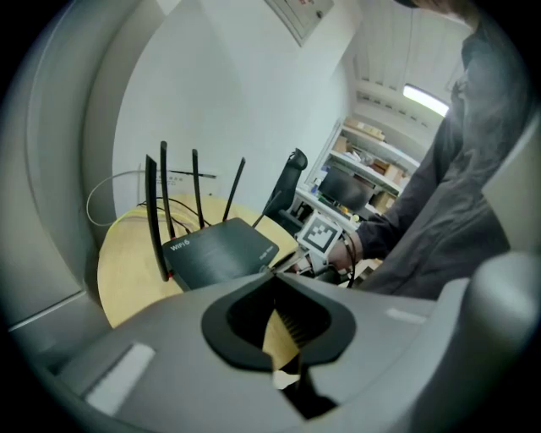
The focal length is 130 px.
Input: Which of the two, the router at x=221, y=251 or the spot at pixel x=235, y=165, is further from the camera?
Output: The spot at pixel x=235, y=165
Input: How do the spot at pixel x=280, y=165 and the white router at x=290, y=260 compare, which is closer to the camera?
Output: Not found
